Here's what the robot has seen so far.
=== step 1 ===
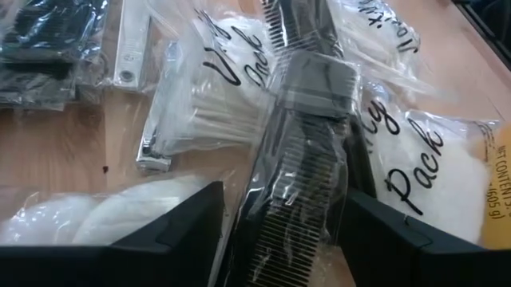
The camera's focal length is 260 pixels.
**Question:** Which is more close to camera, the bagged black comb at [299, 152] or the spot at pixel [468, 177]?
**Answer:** The bagged black comb at [299, 152] is closest.

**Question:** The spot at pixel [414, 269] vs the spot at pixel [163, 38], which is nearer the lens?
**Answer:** The spot at pixel [414, 269] is closest.

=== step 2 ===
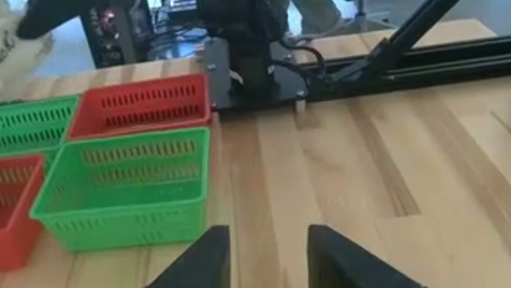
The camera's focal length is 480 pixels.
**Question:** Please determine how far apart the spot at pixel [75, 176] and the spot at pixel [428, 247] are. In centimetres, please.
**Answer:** Roughly 33.7 centimeters.

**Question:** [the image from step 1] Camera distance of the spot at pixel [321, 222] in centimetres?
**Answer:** The camera is 8.7 centimeters from the spot at pixel [321, 222].

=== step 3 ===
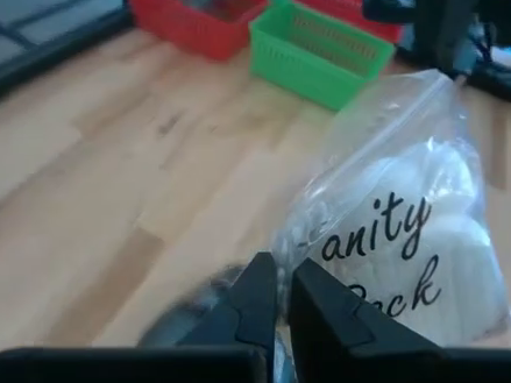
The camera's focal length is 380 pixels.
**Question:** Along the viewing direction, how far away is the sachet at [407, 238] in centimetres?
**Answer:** About 11.0 centimeters.

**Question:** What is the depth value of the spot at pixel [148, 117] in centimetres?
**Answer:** It's about 38.0 centimeters away.

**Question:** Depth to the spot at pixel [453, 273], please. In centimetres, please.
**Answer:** It's 10.8 centimeters away.

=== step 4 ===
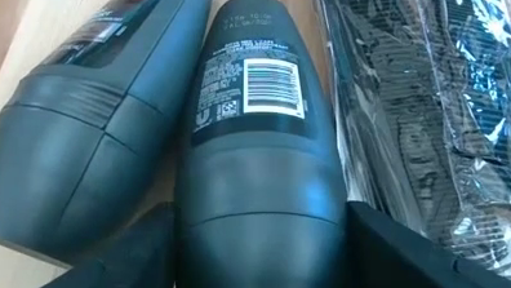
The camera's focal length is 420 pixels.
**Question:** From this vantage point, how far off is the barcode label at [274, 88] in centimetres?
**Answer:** Somewhere near 10.8 centimeters.

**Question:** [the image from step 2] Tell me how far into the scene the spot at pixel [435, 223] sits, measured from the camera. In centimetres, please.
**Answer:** 41.4 centimeters, roughly.

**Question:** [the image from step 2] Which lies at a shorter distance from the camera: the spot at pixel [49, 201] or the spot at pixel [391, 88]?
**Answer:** The nearer one is the spot at pixel [49, 201].

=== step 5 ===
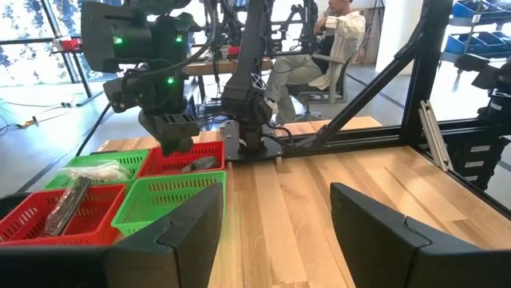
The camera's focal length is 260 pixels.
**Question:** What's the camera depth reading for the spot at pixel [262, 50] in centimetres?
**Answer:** It's about 51.0 centimeters away.

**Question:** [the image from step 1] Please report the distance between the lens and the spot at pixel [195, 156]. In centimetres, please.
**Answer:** 12.0 centimeters from the camera.

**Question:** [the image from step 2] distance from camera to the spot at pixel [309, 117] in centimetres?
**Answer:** I'd say 57.0 centimeters.

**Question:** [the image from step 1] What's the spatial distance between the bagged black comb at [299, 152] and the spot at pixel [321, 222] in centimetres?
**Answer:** They're about 2.5 centimeters apart.

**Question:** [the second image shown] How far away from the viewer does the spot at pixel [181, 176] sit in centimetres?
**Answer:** It's roughly 49.5 centimeters from the lens.

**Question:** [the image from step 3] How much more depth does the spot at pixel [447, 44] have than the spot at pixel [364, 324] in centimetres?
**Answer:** by 9.9 centimeters

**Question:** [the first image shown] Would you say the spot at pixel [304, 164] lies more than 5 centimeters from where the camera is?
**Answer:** yes

